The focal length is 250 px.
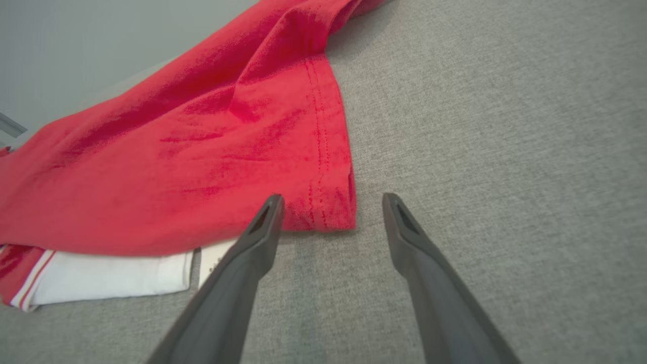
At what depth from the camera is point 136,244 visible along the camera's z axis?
5.37 inches

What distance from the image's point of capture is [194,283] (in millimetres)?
127

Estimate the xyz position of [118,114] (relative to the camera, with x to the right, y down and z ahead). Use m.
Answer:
(-0.149, -0.049, 0.175)

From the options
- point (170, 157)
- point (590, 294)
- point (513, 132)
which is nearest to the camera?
point (590, 294)

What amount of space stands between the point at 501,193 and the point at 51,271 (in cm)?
26.6

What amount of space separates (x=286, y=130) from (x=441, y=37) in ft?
0.423

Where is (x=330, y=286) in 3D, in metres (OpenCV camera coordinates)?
(0.003, 0.046, 0.109)

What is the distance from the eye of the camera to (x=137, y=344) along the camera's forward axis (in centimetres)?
12.1

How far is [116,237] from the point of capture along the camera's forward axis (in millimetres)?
141

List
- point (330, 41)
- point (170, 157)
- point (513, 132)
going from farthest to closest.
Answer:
point (330, 41) → point (170, 157) → point (513, 132)

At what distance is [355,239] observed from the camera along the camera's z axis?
0.379 ft

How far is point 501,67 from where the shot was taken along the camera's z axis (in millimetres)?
144

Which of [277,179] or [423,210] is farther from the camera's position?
[277,179]

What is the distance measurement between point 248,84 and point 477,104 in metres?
0.150

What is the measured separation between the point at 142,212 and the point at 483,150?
0.189m

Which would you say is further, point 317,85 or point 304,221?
point 317,85

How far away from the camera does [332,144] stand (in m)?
0.141

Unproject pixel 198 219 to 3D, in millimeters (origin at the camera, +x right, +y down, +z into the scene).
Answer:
(-67, 20, 132)

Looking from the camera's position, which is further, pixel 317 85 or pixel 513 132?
pixel 317 85

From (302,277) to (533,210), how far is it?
10.4 cm

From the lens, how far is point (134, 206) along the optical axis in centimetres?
14.6

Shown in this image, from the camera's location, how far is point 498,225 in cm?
10.3

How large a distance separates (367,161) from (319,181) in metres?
0.030
